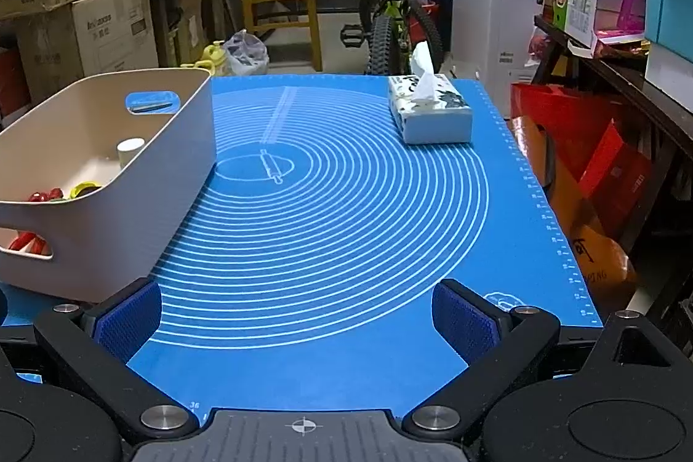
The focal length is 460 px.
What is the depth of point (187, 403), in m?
0.284
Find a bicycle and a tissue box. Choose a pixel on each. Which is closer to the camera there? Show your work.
Bicycle: pixel (393, 45), depth ≈ 110.7 cm
Tissue box: pixel (441, 120), depth ≈ 57.0 cm
Depths: 57.0 < 110.7
Closer: tissue box
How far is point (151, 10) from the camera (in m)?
1.461
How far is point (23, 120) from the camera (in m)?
0.455
